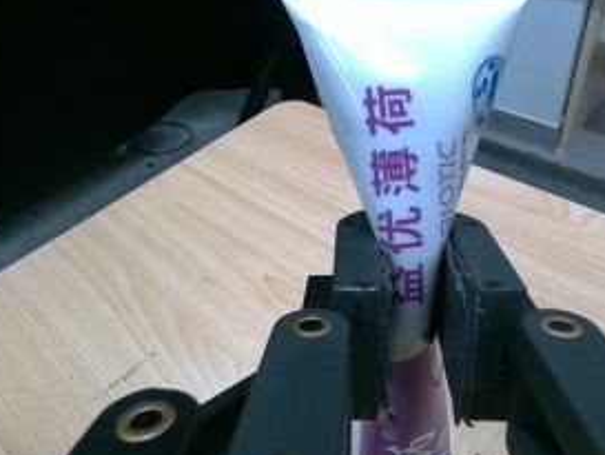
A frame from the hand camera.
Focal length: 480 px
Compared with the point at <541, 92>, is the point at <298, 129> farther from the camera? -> Nope.
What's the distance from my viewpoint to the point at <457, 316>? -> 8.0 cm.
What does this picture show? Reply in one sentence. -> A black robotic gripper is holding a white and purple tube with Chinese lettering above a light wooden table.
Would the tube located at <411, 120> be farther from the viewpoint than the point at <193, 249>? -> Nope.
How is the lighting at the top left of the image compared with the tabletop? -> Much darker
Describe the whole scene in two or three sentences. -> A white tube with purple Chinese characters and a purple lower section is squeezed between the black jaws of a gripper. Beneath it is a light wood-grain tabletop. The background shows a grey floor, a dark area on the left and a pale panel on the right.
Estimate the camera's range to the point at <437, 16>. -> 7.0 cm.
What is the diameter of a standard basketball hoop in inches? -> 18 inches
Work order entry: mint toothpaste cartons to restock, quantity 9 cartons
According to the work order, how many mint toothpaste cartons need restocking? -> The work order calls for 9 cartons.
